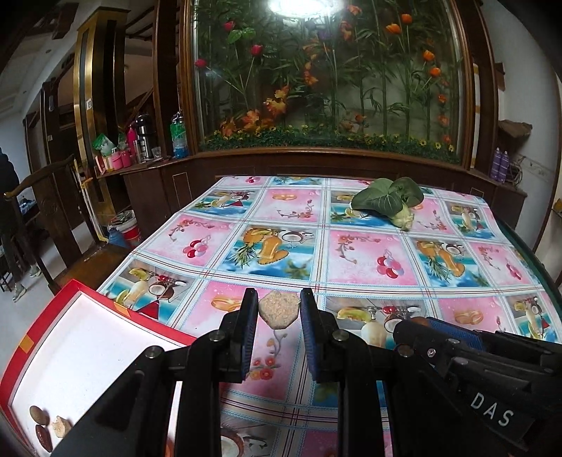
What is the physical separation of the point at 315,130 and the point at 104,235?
6.087 ft

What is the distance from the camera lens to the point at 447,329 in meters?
0.101

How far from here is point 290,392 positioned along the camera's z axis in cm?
14.4

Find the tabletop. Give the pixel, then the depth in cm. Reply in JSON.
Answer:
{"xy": [369, 253], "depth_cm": 29.4}

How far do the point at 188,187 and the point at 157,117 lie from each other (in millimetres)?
568

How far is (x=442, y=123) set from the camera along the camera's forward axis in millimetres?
906

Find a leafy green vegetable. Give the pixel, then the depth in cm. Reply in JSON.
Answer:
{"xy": [390, 199], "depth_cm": 34.1}

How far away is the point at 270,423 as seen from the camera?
0.120 meters

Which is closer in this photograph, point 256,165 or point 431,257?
point 431,257

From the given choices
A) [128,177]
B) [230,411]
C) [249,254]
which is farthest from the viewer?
[128,177]

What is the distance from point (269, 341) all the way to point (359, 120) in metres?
1.242

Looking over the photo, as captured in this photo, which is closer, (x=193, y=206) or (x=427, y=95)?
(x=193, y=206)

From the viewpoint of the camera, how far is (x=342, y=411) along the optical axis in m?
0.046

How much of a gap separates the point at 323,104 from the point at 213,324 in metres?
1.223

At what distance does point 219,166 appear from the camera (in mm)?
1246

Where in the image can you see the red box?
(21, 355)

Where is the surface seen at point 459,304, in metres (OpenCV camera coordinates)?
(0.225, 0.082, 0.189)

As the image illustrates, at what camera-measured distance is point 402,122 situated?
0.994 metres

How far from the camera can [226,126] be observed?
119.5 centimetres

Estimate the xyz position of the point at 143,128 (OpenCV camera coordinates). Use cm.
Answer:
(-105.3, -84.8, 128.5)
